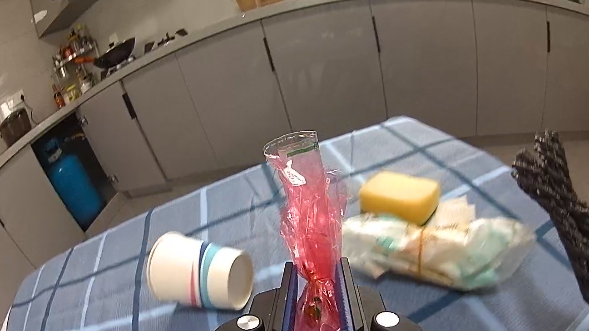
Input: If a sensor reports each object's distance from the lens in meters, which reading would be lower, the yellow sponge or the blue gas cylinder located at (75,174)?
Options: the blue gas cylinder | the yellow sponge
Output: the yellow sponge
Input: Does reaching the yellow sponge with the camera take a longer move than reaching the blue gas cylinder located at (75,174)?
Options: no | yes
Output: no
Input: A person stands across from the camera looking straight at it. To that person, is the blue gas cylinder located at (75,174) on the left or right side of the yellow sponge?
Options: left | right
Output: right
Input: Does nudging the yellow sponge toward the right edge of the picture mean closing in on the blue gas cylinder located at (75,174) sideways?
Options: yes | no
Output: no
